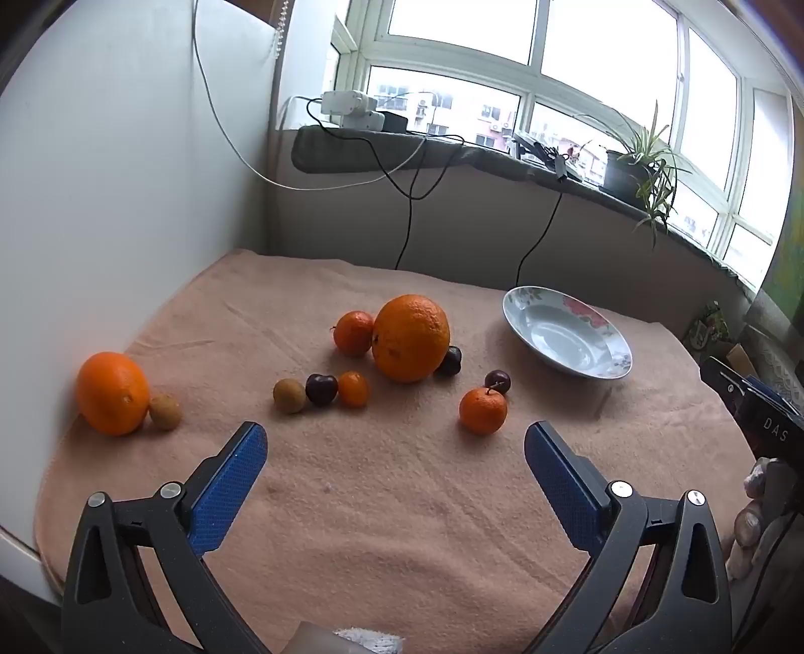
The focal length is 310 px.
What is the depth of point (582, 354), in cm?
32.7
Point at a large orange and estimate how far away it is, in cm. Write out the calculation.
Position in the image: (411, 328)
Edges: (411, 295), (411, 382)
Size in pixels = 382 - 295 = 87 px
Physical size ≈ 7.0 cm
Depth = focal length · physical size / size in pixels = 310 · 7.0 / 87 = 24.9 cm
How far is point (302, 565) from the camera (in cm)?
12.9
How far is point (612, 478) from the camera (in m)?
0.19
